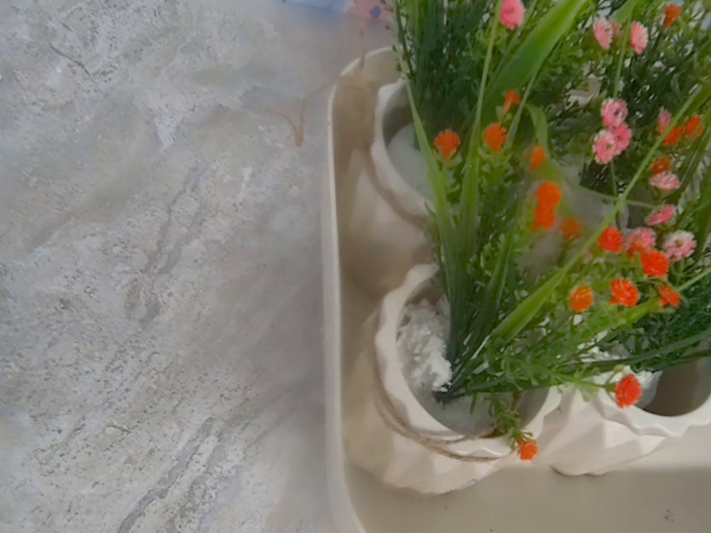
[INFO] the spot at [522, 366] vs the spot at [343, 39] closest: the spot at [522, 366]
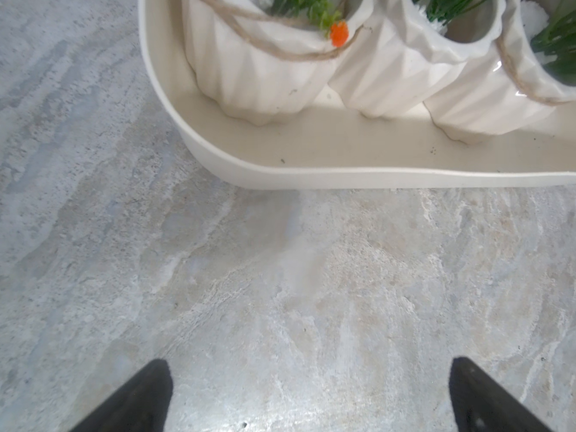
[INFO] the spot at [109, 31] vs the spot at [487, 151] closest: the spot at [109, 31]
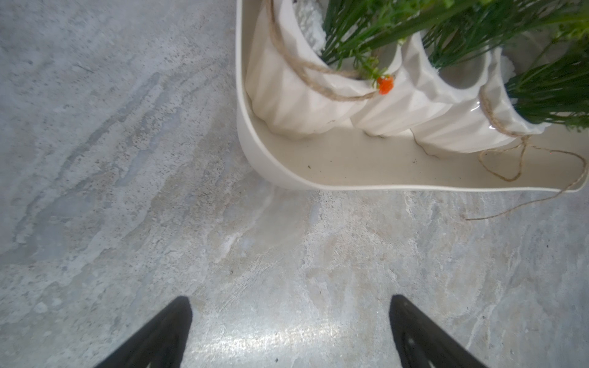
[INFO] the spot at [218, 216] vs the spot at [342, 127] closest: the spot at [218, 216]
